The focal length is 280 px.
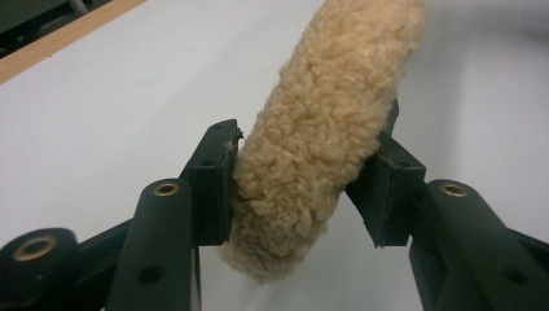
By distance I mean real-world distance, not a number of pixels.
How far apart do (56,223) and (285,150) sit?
0.180m

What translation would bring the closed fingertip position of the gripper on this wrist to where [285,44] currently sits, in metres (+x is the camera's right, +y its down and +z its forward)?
(0.007, -0.118, 0.202)

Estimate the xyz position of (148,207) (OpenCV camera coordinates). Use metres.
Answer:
(-0.031, 0.013, 0.069)

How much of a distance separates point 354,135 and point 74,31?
0.463m

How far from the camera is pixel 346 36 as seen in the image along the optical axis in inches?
3.35

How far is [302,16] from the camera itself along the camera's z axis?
0.353 m

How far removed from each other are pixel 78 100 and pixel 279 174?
10.42 inches

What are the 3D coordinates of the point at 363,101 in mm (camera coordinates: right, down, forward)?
(27, -16, 84)

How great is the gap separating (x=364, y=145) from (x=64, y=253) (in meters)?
0.080

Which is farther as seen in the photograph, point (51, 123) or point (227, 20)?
point (227, 20)

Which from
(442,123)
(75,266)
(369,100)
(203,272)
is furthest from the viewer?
(442,123)

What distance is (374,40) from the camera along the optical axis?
0.084 meters

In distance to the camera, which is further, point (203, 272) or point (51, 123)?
point (51, 123)

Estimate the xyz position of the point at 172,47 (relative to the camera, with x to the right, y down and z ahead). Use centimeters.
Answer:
(-11.6, -12.4, 31.9)

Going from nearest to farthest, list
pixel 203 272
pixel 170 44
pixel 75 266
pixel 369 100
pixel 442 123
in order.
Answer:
pixel 75 266 < pixel 369 100 < pixel 203 272 < pixel 442 123 < pixel 170 44

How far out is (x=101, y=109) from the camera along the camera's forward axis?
0.835 ft

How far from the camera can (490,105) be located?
232 millimetres

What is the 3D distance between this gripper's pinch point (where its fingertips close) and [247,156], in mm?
21

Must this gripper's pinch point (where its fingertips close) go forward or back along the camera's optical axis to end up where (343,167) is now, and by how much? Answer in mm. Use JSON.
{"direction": "back", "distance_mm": 20}

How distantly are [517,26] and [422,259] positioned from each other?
36.4cm

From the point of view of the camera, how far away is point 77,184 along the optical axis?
20.2cm

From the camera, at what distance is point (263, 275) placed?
0.099 meters

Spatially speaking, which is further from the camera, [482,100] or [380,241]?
[482,100]

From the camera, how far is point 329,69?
8.6 cm

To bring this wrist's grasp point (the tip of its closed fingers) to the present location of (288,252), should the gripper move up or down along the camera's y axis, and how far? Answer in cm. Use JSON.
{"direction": "down", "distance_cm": 3.6}

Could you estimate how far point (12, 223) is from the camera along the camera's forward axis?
18.4cm

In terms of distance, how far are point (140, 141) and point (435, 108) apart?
9.64 inches
